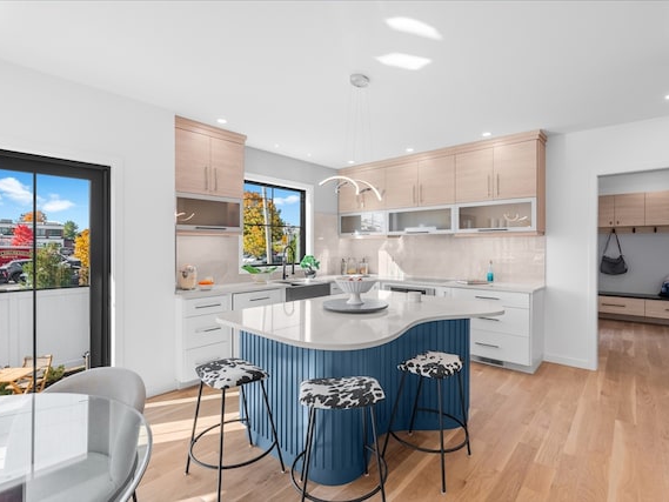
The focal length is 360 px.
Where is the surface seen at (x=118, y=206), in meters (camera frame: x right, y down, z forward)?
(-1.78, -0.37, 3.03)

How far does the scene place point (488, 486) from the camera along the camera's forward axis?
6.45 ft

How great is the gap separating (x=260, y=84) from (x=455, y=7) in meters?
1.50

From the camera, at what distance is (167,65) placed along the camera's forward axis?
251 cm

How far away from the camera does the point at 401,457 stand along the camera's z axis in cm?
225

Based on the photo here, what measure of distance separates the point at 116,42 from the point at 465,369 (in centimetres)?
317

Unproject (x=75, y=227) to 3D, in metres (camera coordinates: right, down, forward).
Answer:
(-2.05, -0.19, 2.94)

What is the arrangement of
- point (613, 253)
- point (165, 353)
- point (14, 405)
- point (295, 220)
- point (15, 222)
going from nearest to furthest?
point (14, 405) → point (15, 222) → point (165, 353) → point (295, 220) → point (613, 253)

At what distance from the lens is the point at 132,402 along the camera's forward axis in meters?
1.60

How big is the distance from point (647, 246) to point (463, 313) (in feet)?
19.8

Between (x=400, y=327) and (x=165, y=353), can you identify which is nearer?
(x=400, y=327)

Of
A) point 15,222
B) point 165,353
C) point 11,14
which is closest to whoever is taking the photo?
point 11,14

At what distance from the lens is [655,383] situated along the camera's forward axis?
11.2 ft

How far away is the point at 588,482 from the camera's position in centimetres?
198

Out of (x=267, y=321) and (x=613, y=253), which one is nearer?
(x=267, y=321)

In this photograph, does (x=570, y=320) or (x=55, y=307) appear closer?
(x=55, y=307)

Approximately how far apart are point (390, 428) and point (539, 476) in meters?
0.86

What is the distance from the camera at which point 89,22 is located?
6.72ft

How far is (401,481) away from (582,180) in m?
3.52

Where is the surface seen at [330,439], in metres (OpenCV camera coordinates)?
(-0.02, 1.02, 1.97)

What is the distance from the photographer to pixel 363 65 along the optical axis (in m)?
2.47

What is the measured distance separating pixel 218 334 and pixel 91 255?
4.18 feet

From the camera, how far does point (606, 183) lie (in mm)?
6227
